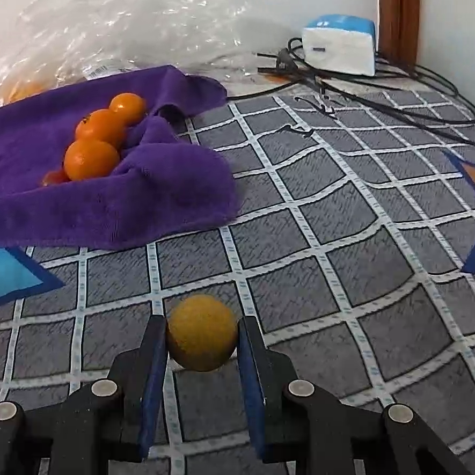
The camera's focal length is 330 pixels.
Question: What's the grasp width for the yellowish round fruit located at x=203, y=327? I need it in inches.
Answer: I'd estimate 0.9 inches.

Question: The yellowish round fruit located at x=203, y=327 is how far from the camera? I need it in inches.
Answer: It's about 4.2 inches away.

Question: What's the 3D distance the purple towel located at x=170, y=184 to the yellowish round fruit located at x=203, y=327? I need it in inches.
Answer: My estimate is 3.8 inches.

